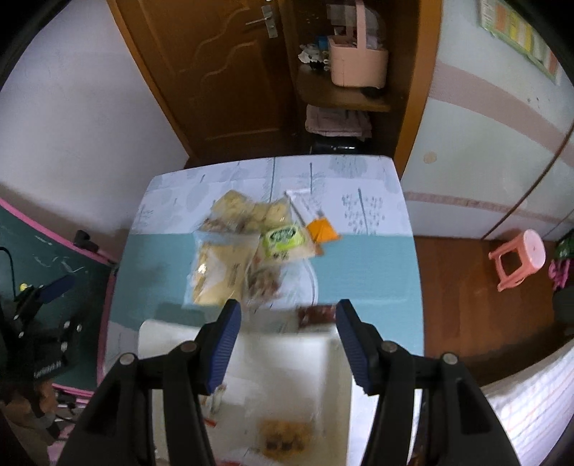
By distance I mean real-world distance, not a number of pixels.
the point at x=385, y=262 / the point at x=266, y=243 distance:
8.2 inches.
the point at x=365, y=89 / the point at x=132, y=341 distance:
36.0 inches.
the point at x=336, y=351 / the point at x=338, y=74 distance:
28.5 inches.
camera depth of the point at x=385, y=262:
13.9 inches.
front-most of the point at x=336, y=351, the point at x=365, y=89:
The point at x=336, y=351.
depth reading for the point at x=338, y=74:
19.9 inches.
